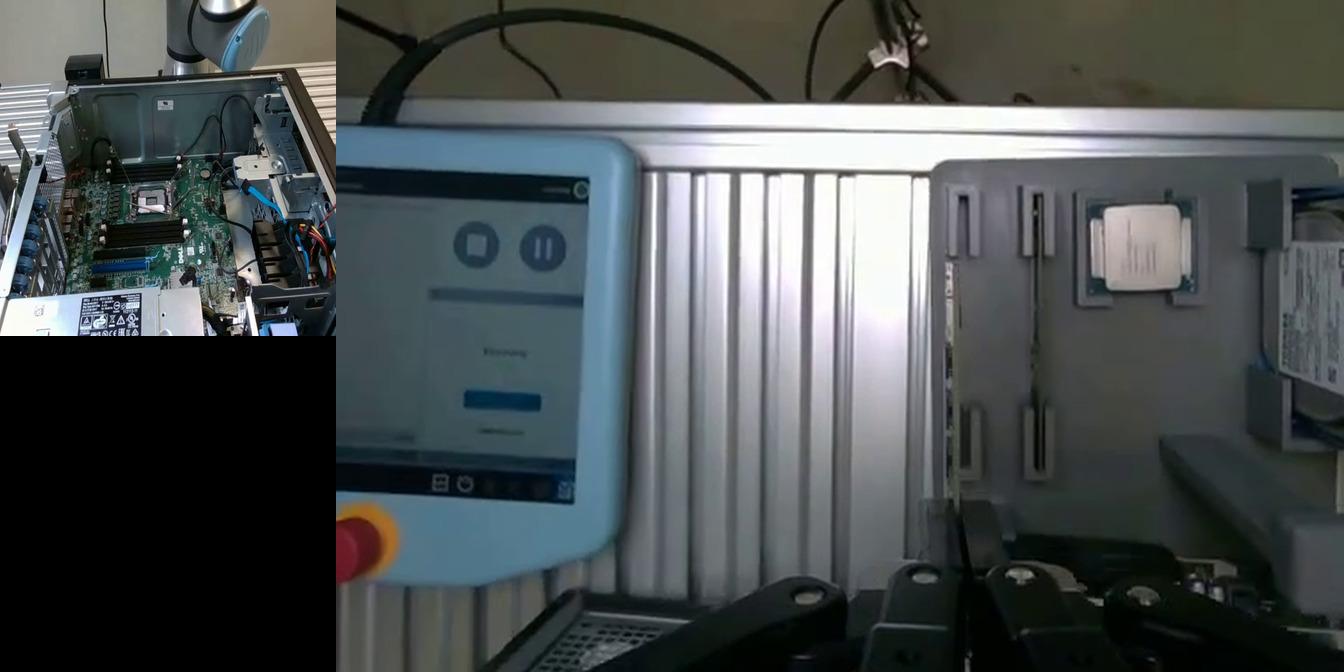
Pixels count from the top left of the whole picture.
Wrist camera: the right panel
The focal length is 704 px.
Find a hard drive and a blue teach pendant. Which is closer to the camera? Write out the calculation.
Hard drive: pixel (1334, 319), depth ≈ 28.8 cm
Blue teach pendant: pixel (476, 357), depth ≈ 35.2 cm
Compare the depths: 28.8 < 35.2
Answer: hard drive
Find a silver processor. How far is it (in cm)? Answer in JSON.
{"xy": [1135, 250], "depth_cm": 34.7}
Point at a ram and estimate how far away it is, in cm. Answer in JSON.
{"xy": [1037, 331], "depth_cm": 35.9}
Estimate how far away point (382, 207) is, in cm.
35.1
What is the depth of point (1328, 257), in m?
0.293
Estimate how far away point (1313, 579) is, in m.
0.223
